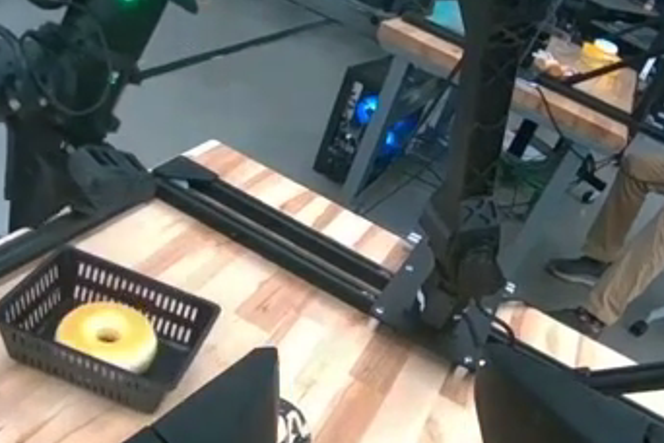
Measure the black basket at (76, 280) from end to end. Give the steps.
True size ≈ 15.6 cm
Opposite edges: (12, 291), (190, 362)
Apparent size = √((190 - 12)² + (362 - 291)²) = 192 px
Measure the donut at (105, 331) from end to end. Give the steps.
True size ≈ 8.1 cm
Opposite edges: (66, 313), (156, 350)
Apparent size = √((156 - 66)² + (350 - 313)²) = 97 px
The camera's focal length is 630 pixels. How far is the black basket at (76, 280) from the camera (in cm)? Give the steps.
Depth = focal length · true size / apparent size = 630 · 15.6 / 192 = 51.2 cm
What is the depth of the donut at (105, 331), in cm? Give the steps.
Depth = focal length · true size / apparent size = 630 · 8.1 / 97 = 52.6 cm
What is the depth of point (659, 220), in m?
2.177
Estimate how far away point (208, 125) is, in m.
3.006
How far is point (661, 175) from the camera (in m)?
2.183
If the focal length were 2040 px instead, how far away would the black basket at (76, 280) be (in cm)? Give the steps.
Depth = focal length · true size / apparent size = 2040 · 15.6 / 192 = 165.8 cm
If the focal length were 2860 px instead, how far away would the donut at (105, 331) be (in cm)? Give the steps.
Depth = focal length · true size / apparent size = 2860 · 8.1 / 97 = 238.8 cm
